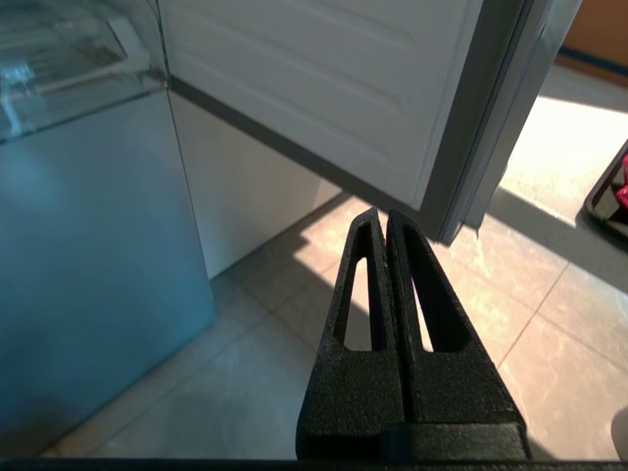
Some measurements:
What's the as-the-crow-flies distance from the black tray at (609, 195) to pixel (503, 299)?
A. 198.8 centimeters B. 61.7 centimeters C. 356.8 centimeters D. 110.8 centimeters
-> D
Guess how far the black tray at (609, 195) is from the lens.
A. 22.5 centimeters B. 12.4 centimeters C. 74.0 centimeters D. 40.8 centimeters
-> D
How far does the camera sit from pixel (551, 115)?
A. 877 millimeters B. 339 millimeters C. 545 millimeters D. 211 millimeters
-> C
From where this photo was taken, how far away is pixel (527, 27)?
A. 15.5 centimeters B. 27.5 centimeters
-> B
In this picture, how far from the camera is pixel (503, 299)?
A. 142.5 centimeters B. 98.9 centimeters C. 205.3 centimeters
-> A
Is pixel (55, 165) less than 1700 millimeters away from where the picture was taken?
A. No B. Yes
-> B
